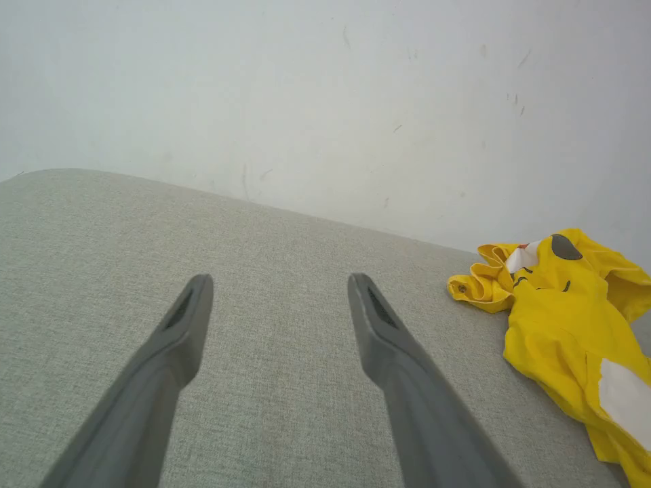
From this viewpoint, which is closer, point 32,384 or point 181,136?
point 32,384

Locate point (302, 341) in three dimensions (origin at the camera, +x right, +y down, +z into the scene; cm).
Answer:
(-1.8, 7.1, 24.2)

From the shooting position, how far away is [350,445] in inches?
7.57

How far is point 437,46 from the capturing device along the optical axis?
48.2 cm

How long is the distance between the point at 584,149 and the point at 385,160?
31.7 centimetres

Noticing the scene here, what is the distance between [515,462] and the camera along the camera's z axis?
0.21m

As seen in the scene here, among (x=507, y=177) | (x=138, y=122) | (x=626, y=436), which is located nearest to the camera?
(x=626, y=436)

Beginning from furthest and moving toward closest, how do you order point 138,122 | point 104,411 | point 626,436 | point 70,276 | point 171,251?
point 138,122 > point 171,251 > point 70,276 > point 626,436 > point 104,411

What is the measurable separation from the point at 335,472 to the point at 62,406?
0.15 m

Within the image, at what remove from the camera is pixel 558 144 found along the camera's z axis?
556 mm

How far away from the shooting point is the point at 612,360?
25.4 centimetres

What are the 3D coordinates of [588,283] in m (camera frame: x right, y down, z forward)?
(0.227, 0.034, 0.306)

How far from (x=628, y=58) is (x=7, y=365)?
2.553ft

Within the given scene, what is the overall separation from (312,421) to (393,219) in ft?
1.55

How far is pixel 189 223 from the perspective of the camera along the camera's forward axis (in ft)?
1.14

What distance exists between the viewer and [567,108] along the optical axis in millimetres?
527

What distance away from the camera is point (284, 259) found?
32.6 centimetres

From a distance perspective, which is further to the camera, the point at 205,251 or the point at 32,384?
the point at 205,251

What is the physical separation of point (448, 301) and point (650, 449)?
165 millimetres

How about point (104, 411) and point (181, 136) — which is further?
point (181, 136)

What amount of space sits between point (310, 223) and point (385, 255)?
102mm

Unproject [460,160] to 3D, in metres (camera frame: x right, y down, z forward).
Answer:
(0.220, -0.137, 0.569)

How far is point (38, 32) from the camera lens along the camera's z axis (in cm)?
45.3
